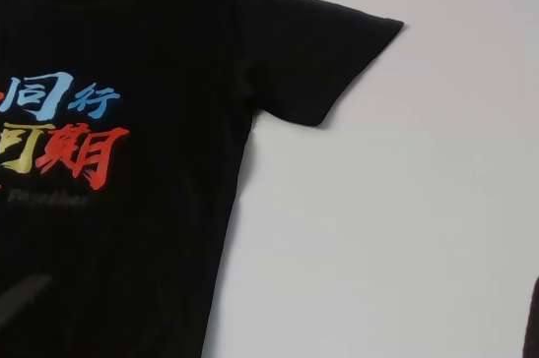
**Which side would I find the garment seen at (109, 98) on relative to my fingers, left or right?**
left

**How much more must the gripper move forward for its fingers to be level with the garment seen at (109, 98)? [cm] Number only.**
41.2

